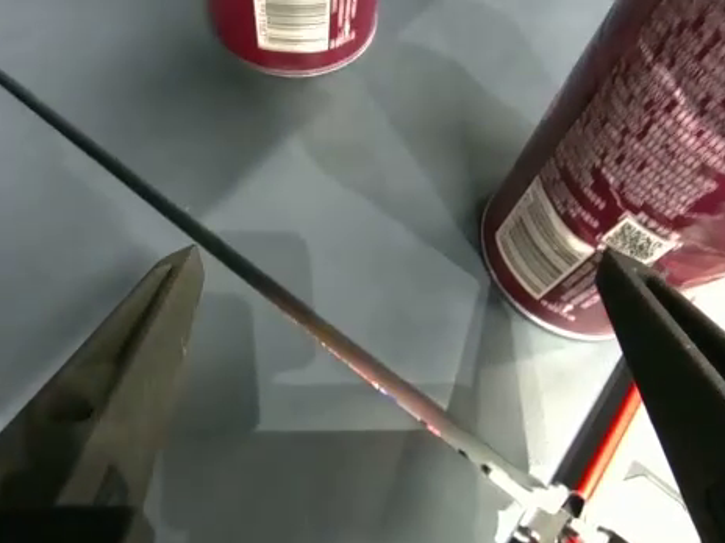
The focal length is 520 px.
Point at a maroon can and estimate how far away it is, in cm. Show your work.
Position in the image: (297, 38)
Opposite edges: (221, 38), (372, 38)
Size in the image = 372 − 221 = 151 px
Real size ≈ 5.8 cm
Distance = focal length × real size / size in the image = 520 × 5.8 / 151 = 20.0 cm
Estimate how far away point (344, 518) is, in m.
0.144
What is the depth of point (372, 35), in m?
0.208
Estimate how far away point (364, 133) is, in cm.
19.4
